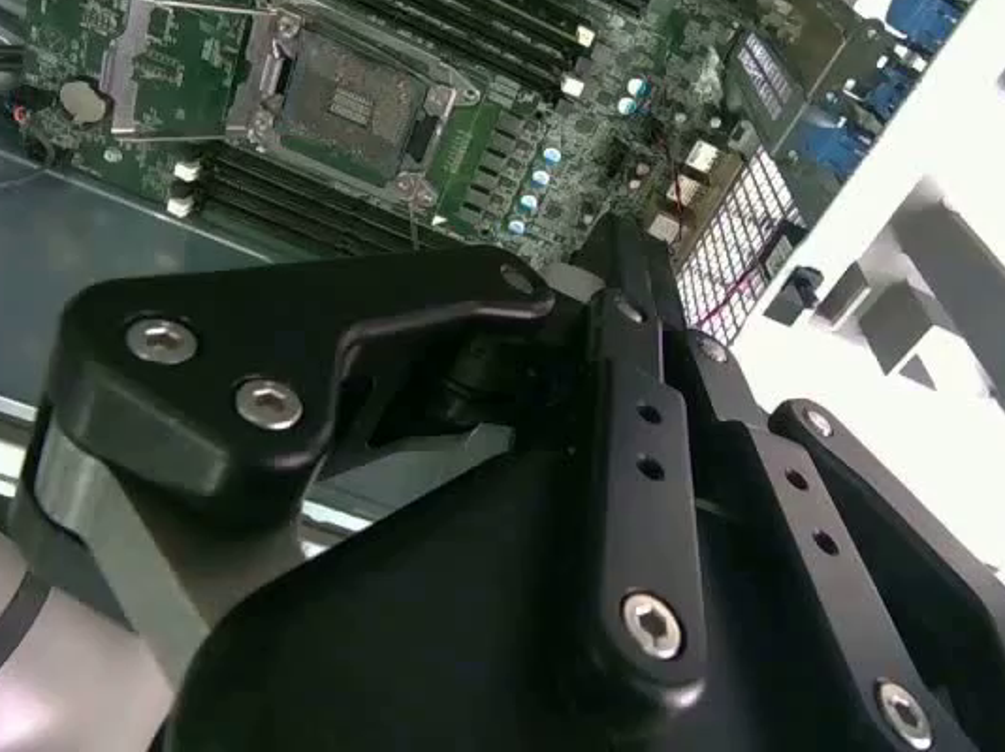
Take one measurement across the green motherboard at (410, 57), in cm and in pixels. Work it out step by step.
True size ≈ 31.5 cm
Endpoints: (29, 57), (727, 57)
Size in pixels = 727 - 29 = 698 px
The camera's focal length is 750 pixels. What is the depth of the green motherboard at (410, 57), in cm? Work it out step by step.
Depth = focal length × true size / size in pixels = 750 × 31.5 / 698 = 33.8 cm
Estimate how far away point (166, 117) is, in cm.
34.7
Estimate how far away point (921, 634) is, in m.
0.09
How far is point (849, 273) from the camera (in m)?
0.37
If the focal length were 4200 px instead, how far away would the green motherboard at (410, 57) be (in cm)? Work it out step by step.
Depth = focal length × true size / size in pixels = 4200 × 31.5 / 698 = 189.5 cm
